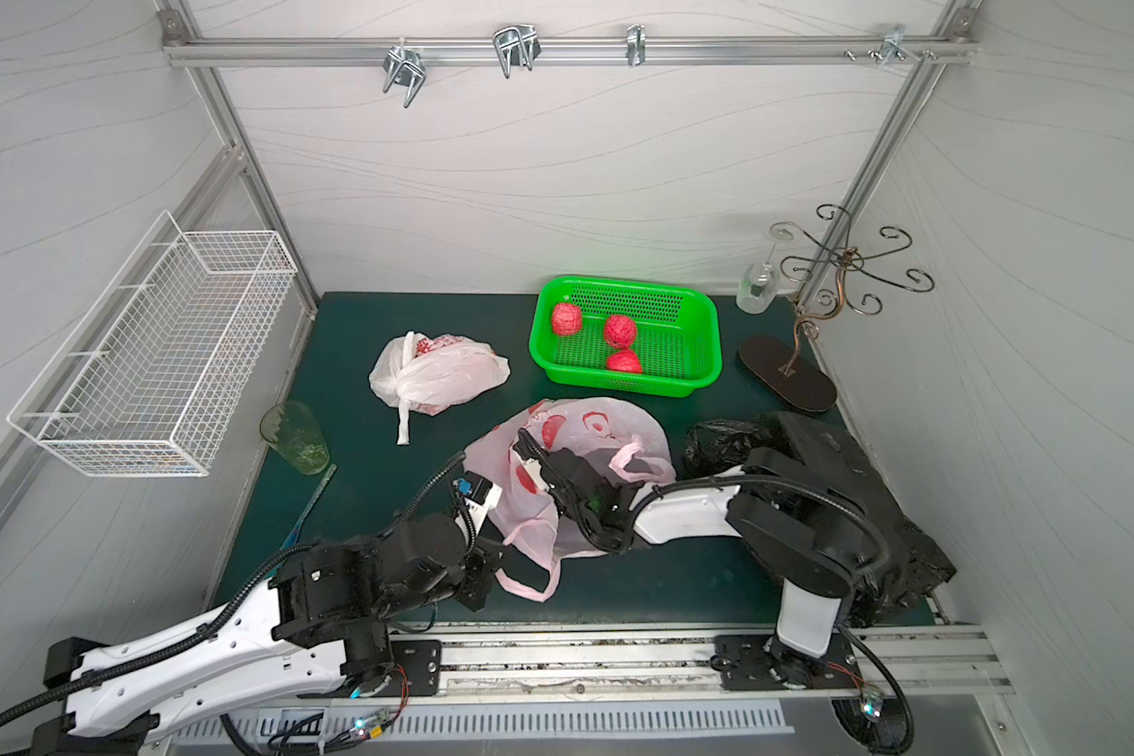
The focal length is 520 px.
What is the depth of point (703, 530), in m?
0.567
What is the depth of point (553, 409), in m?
0.845
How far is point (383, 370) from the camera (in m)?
1.003
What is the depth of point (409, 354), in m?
0.981
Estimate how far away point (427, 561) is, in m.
0.495
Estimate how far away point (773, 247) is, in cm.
90.1
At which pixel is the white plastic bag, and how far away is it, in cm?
(431, 377), 94.8 cm
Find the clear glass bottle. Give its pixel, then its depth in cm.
(758, 289), 97.2 cm
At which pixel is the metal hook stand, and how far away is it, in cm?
(849, 263), 85.6 cm
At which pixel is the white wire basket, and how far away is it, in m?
(200, 309), 0.779 m
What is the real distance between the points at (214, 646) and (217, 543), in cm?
53.1
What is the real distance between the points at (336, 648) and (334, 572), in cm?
20.8
